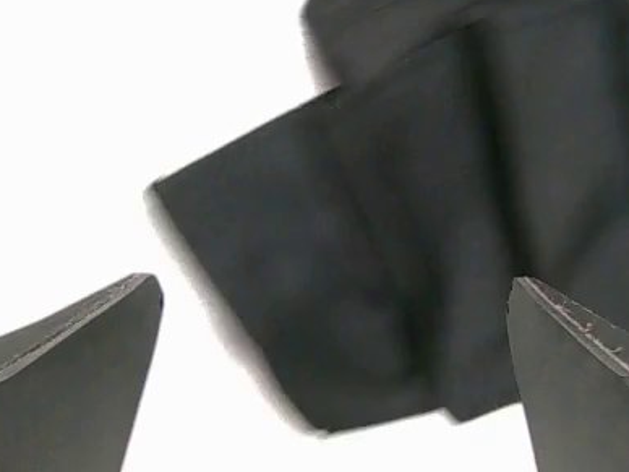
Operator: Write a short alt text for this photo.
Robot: Dark folded cloth on a white surface, seen between two grey gripper fingers.
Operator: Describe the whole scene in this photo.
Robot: A dark, slightly blurry piece of fabric with soft folds lies on a bright white surface, running off the right side of the view. Two grey gripper fingers reach in from the lower left and lower right.
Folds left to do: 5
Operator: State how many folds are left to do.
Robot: There are 5 folds left to do.
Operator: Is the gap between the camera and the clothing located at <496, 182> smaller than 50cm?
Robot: Yes.
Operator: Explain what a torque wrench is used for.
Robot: A torque wrench is used to tighten bolts or nuts to a specific torque.
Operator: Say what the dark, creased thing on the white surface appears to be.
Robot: It appears to be a piece of dark fabric, possibly a garment.
